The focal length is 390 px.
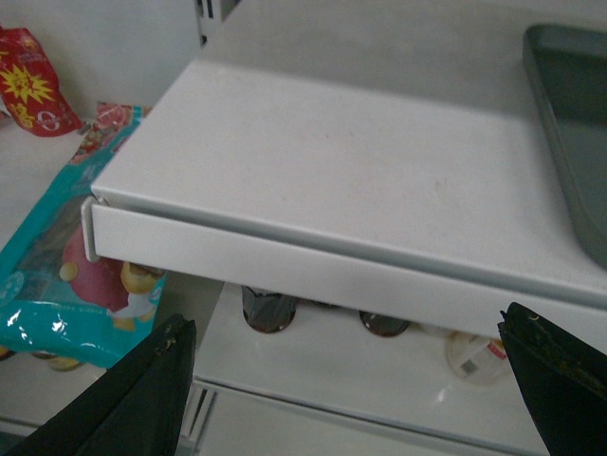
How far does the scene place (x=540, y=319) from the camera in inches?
3.44

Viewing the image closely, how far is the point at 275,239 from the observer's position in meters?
0.198

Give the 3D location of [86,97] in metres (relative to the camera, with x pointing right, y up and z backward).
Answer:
(-0.339, 0.208, -0.578)

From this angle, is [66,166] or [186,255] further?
[66,166]

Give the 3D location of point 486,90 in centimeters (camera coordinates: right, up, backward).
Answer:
(13.6, 11.2, -29.5)

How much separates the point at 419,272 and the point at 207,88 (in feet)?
0.626

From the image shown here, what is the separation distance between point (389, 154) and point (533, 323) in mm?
165

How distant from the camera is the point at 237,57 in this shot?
0.974 feet

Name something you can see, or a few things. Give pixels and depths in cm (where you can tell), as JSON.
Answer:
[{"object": "shelf", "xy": [314, 172], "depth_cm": 22.1}, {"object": "silver tray", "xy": [573, 123]}]

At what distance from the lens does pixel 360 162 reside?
230 mm

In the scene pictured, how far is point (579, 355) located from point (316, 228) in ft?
0.434

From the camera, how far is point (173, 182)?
0.208m

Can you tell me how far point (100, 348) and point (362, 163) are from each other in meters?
0.310

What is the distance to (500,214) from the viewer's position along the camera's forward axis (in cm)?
21.1

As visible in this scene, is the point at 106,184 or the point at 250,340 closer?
the point at 106,184

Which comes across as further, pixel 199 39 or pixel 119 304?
pixel 199 39

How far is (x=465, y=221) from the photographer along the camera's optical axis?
0.205 meters

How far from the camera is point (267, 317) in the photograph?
447 millimetres
